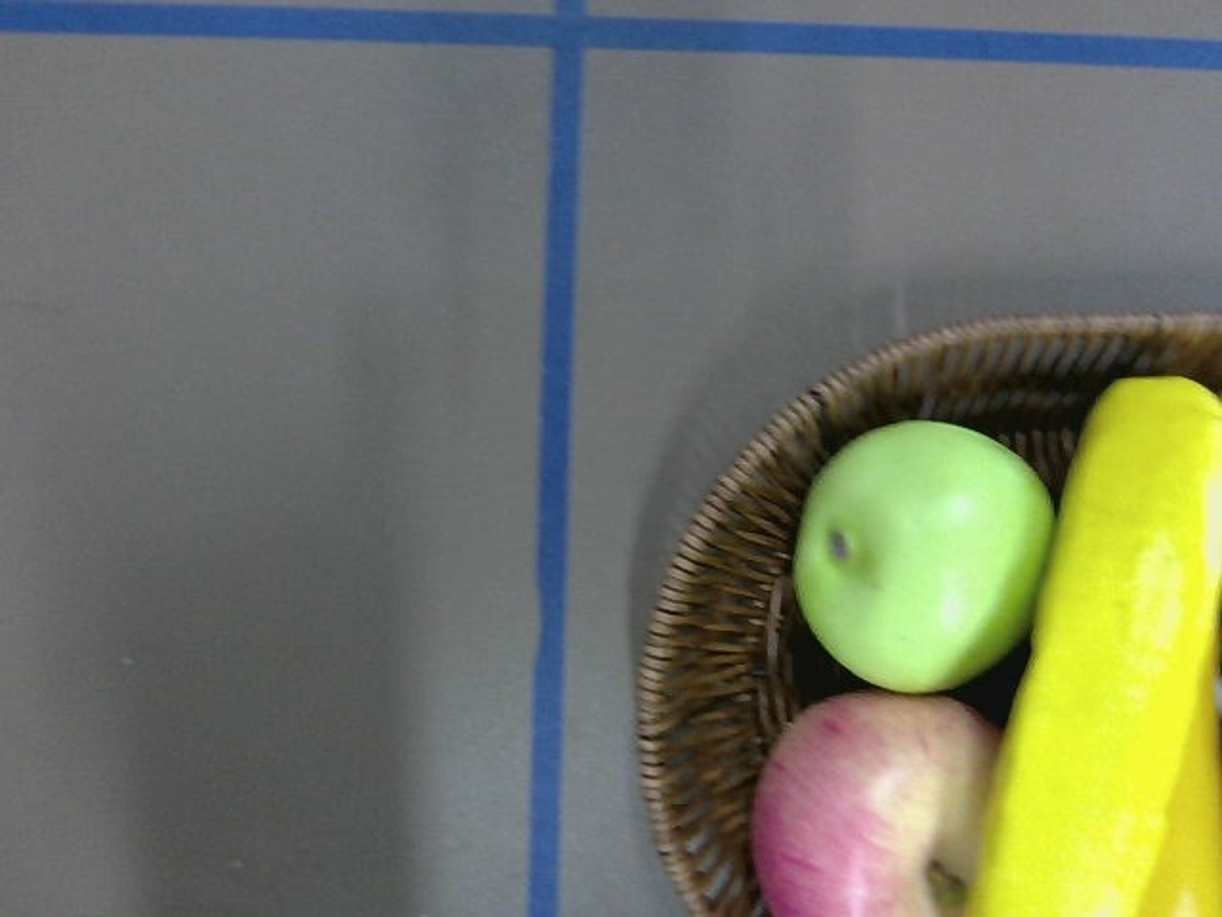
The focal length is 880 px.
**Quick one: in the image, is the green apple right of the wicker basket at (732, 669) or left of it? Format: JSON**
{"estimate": "right"}

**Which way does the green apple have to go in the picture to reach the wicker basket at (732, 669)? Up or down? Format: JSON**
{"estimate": "down"}

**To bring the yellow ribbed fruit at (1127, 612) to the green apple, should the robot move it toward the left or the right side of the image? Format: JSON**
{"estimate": "left"}

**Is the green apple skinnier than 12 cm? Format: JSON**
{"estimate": true}

